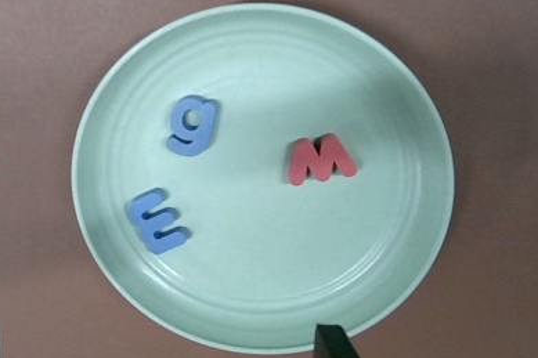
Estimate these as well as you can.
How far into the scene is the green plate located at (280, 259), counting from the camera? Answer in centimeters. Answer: It's roughly 31.7 centimeters from the lens.
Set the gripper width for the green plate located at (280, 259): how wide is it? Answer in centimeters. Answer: It's about 19.8 centimeters across.
